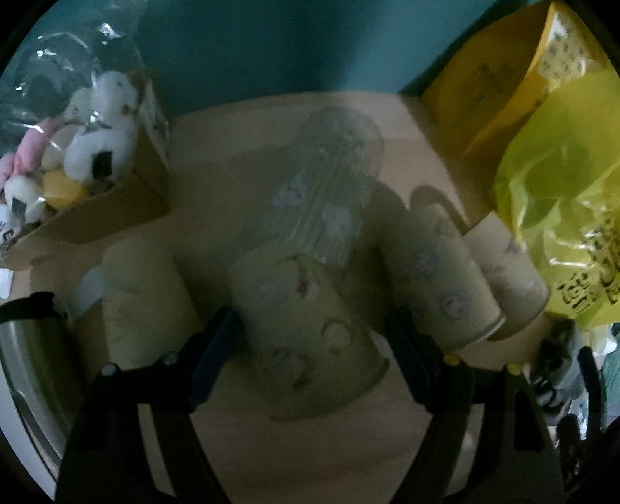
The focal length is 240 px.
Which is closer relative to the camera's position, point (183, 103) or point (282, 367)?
point (282, 367)

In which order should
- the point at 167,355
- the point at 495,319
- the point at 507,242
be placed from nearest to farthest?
the point at 167,355 → the point at 495,319 → the point at 507,242

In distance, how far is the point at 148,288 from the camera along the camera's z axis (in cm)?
9.8

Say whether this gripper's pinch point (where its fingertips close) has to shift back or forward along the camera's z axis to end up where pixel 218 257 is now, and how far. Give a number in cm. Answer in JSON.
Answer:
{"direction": "forward", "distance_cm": 2.5}

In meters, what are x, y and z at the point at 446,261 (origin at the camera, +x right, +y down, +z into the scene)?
(0.072, 0.005, 0.111)

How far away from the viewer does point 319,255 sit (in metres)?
0.108

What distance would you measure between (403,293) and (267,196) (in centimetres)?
11.4

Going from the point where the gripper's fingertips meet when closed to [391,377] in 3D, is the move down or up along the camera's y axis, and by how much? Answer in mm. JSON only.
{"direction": "down", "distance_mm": 57}

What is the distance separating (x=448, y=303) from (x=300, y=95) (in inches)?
8.61

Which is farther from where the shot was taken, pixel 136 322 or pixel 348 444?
pixel 348 444

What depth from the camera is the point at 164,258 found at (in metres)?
0.119

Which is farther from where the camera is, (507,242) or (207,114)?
(207,114)

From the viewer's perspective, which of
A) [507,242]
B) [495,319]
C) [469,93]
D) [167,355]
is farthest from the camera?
[469,93]

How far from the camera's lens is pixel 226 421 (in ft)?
0.426

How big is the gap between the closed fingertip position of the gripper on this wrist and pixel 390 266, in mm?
56

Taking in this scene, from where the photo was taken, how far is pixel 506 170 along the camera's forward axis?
14.8 cm

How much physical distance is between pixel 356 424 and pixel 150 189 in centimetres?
21.9

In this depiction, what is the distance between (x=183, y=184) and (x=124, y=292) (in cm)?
10.5

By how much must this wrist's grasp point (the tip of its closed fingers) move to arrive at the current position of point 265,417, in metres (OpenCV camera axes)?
(-0.030, 0.080, 0.004)

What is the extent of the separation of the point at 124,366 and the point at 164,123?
7.39 inches

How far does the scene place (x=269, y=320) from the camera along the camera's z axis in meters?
0.096

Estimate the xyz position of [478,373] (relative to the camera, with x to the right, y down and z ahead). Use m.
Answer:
(0.064, 0.046, 0.064)

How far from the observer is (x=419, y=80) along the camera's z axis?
18.7 centimetres

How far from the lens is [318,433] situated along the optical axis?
134mm

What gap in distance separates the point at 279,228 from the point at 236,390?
114mm

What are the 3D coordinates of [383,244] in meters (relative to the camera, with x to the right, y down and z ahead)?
(0.047, -0.005, 0.147)

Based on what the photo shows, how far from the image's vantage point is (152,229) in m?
0.155
